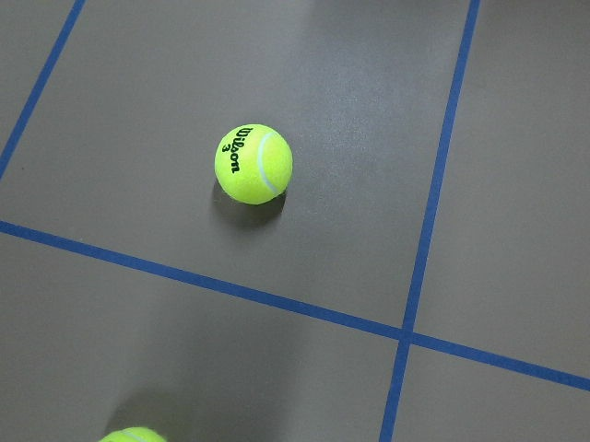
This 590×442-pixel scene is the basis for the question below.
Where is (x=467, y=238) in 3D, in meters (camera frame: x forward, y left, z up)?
(0.398, -0.162, -0.018)

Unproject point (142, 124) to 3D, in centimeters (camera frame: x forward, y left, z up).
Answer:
(41.6, 14.9, 9.3)

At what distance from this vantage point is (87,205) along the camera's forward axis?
39.6cm

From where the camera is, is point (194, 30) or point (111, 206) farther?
point (194, 30)

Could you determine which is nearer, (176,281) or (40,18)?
(176,281)

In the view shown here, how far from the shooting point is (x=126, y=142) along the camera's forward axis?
0.412 m

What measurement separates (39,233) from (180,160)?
0.471 ft

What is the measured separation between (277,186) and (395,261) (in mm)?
130

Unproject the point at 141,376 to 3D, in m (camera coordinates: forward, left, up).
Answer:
(0.363, 0.131, -0.134)

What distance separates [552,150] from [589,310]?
15.6cm

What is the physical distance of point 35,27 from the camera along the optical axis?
438 millimetres

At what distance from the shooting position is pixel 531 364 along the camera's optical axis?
37.4cm

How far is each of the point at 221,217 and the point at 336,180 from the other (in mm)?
114

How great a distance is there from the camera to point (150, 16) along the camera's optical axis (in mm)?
444

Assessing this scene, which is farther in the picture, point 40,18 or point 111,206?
point 40,18

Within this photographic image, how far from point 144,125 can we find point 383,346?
1.007ft

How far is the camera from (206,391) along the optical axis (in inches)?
14.25

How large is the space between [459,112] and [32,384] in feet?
1.528

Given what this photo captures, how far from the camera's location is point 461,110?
42.8cm

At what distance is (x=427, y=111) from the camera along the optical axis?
0.427m

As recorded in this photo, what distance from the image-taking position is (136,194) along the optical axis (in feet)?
1.312
